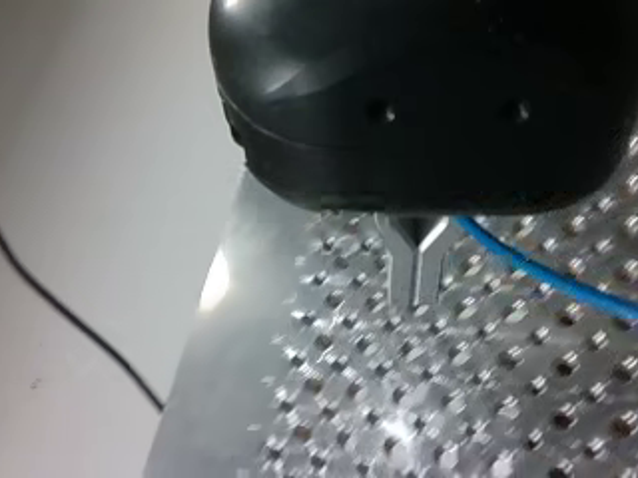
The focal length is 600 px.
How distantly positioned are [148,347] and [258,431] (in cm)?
8.5

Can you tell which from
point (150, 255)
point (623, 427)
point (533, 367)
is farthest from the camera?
point (150, 255)

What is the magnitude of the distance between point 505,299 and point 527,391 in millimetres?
38

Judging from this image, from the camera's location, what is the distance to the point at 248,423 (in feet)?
0.871

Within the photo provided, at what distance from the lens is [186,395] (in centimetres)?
28.6

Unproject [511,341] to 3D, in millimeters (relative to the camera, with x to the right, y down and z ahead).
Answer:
(76, 41, 233)

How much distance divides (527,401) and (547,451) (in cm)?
1.9

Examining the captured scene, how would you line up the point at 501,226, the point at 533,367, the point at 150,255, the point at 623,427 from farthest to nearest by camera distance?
the point at 150,255, the point at 501,226, the point at 533,367, the point at 623,427

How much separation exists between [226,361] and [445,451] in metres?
0.112

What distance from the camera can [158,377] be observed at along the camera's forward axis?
305mm

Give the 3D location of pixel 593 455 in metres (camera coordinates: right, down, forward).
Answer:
(0.095, 0.075, 0.203)

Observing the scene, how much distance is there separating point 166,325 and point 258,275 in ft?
0.186

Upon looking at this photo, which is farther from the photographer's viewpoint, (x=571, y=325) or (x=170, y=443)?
(x=170, y=443)

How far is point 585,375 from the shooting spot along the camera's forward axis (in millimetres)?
216

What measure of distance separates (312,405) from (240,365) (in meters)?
0.043

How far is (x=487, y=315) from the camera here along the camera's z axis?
0.795ft

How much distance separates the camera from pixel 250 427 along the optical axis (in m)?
0.264

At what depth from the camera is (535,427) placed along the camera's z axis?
215mm

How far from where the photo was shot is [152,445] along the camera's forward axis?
0.283 metres

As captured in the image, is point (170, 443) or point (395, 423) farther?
point (170, 443)

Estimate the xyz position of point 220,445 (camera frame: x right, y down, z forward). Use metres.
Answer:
(-0.043, 0.090, 0.267)

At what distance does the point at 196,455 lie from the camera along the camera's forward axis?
0.883 ft
